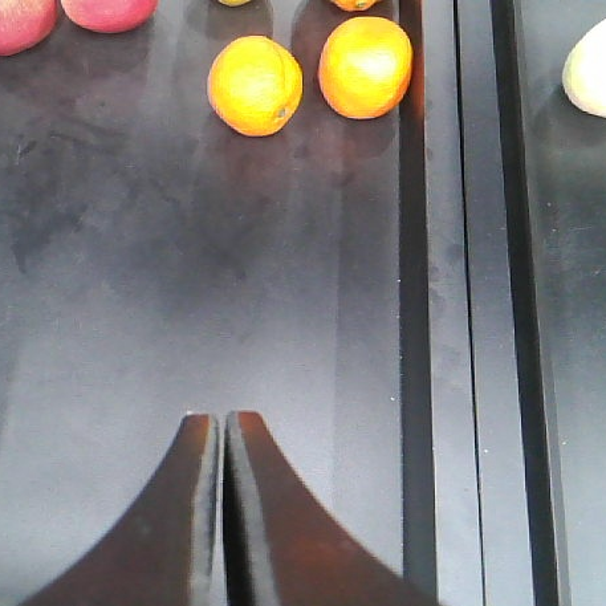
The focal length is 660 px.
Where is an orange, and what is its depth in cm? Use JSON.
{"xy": [253, 86], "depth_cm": 49.6}
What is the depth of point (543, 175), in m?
0.526
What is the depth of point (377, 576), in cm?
7.0
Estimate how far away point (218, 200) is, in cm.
52.8
